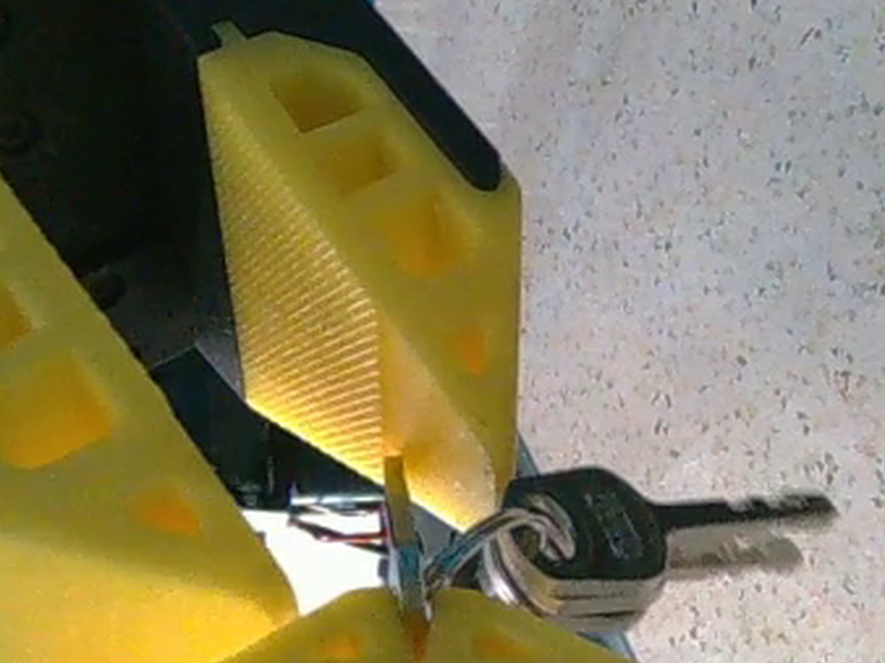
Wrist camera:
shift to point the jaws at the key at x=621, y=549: 0.02 meters right, 0.00 meters up
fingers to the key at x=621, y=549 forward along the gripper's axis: 0.01 meters
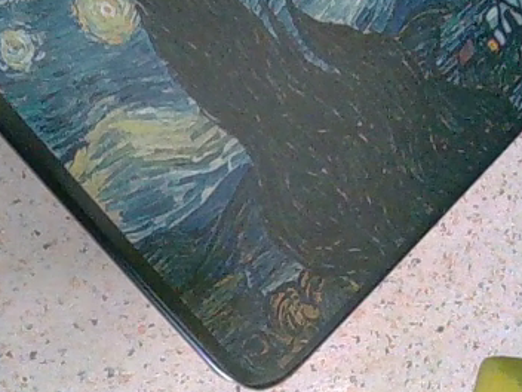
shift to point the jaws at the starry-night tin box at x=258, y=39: 0.01 meters right, 0.04 meters up
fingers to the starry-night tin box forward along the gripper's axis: 0.07 meters
